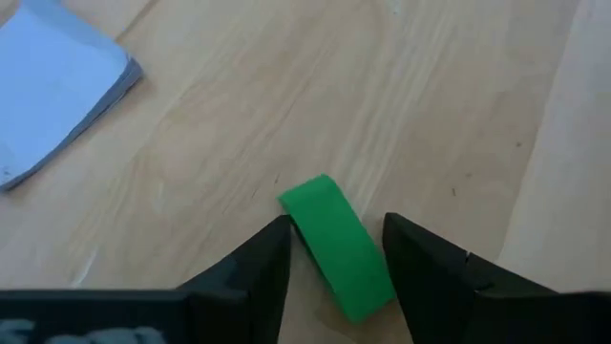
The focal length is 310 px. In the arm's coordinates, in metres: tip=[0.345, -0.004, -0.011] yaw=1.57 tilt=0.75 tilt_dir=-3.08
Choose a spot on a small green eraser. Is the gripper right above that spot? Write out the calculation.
Small green eraser: pixel (338, 247)
Where the gripper would land: (336, 225)
Offset right in the picture ≈ 0.000 m
Offset up in the picture ≈ -0.008 m
Picture right, in the arm's axes = (cos(yaw), sin(yaw)) = (cos(1.57), sin(1.57)) = (0.001, 1.000)
Picture up, in the arm's axes = (-sin(yaw), cos(yaw)) = (-1.000, 0.001)
Move = offset right × picture right + offset up × picture up = 0.000 × (0.001, 1.000) + (-0.008) × (-1.000, 0.001) = (0.008, 0.000) m
Goal = tip + move = (0.345, -0.004) + (0.008, 0.000) = (0.353, -0.004) m
Length of the move = √(0.008² + 0.000²) = 0.008 m
Lined up (within 0.02 m)? 0.008 < 0.02, so yes
